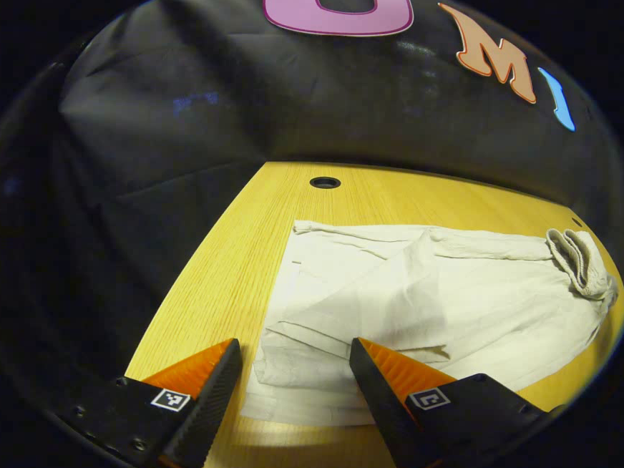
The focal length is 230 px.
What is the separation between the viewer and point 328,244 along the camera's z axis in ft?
0.79

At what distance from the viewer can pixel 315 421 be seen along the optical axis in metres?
0.09

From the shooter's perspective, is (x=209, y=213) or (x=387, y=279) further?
(x=209, y=213)

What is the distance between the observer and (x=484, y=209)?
34.2 centimetres

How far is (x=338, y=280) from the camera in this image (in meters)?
0.19

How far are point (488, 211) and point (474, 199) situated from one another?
52mm

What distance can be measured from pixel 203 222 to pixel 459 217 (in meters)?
0.52

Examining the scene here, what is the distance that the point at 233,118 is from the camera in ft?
1.22

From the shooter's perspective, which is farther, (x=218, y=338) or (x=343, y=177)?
(x=343, y=177)

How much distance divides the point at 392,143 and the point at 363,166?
8.8 centimetres

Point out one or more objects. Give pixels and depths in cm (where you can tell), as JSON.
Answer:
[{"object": "trousers", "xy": [413, 300], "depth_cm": 16.6}, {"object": "ruched waist", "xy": [578, 261]}]

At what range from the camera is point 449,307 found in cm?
15.9

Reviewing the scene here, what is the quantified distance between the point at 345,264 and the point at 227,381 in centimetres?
15.4

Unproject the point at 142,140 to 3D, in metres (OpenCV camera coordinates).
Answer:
(-0.332, -0.221, 0.327)

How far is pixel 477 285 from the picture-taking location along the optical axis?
17.9 cm

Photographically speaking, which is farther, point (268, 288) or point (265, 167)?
point (265, 167)

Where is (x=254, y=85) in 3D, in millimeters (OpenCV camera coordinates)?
(-99, -312, 327)

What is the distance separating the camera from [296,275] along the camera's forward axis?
199 millimetres
